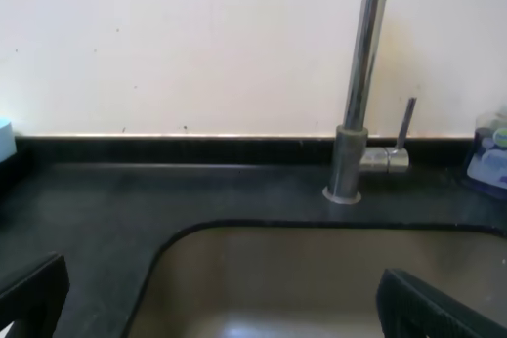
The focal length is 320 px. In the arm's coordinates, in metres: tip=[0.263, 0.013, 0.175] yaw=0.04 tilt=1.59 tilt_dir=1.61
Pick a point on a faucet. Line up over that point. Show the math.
Faucet: at (360, 94)
Going straight down, the gripper lands: below the picture
Gap right in the picture ≈ 0.152 m
Gap up in the picture ≈ 0.293 m
Picture right, in the arm's axes = (cos(yaw), sin(yaw)) = (cos(0.04), sin(0.04)) = (0.999, 0.040)
Picture up, in the arm's axes = (-sin(yaw), cos(yaw)) = (-0.040, 0.999)
Move = gap right × picture right + gap up × picture up = 0.152 × (0.999, 0.040) + 0.293 × (-0.040, 0.999) = (0.140, 0.299) m
New position = tip + move = (0.263, 0.013) + (0.140, 0.299) = (0.403, 0.312) m
Distance to move = √(0.140² + 0.299²) = 0.330 m
Lined up before moving (within 0.02 m)? 0.330 ≥ 0.02, so no
